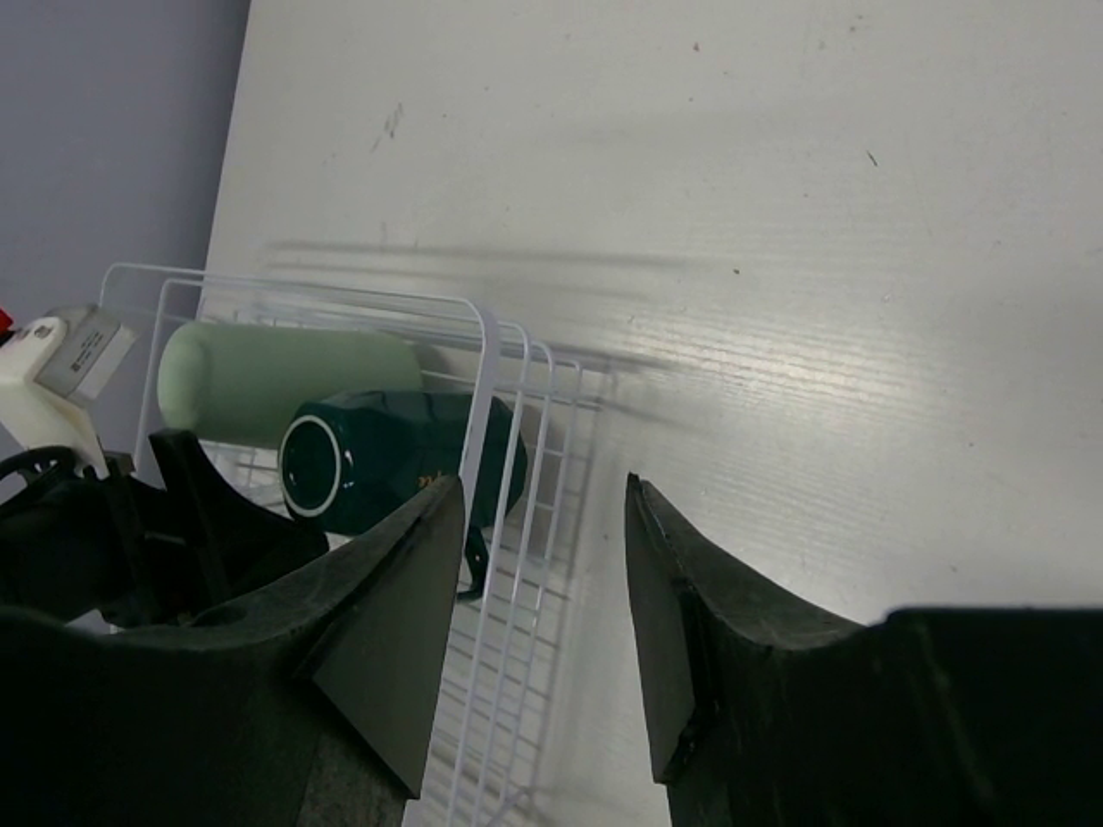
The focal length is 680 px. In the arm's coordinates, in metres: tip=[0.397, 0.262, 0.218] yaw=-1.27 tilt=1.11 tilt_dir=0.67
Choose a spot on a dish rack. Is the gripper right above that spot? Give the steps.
Dish rack: pixel (500, 662)
Spot straight below the gripper: (817, 492)
Error right in the image ≈ -0.190 m
Error up in the image ≈ -0.103 m
Image right, in the arm's axes = (cos(yaw), sin(yaw)) = (cos(-1.27), sin(-1.27)) = (0.296, -0.955)
Image up, in the arm's axes = (-sin(yaw), cos(yaw)) = (0.955, 0.296)
Move = error right × image right + error up × image up = -0.190 × (0.296, -0.955) + (-0.103) × (0.955, 0.296) = (-0.155, 0.151) m
New position = tip + move = (0.397, 0.262) + (-0.155, 0.151) = (0.242, 0.413) m
Distance to move = √((-0.155)² + 0.151²) = 0.216 m
Lined up (within 0.02 m)? 0.216 ≥ 0.02, so no
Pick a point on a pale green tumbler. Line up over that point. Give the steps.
Pale green tumbler: pixel (235, 383)
Spot straight below the gripper: (817, 492)
Error right in the image ≈ -0.241 m
Error up in the image ≈ 0.054 m
Image right, in the arm's axes = (cos(yaw), sin(yaw)) = (cos(-1.27), sin(-1.27)) = (0.296, -0.955)
Image up, in the arm's axes = (-sin(yaw), cos(yaw)) = (0.955, 0.296)
Move = error right × image right + error up × image up = -0.241 × (0.296, -0.955) + 0.054 × (0.955, 0.296) = (-0.020, 0.246) m
New position = tip + move = (0.397, 0.262) + (-0.020, 0.246) = (0.377, 0.508) m
Distance to move = √((-0.020)² + 0.246²) = 0.247 m
Already lined up (within 0.02 m)? 0.247 ≥ 0.02, so no
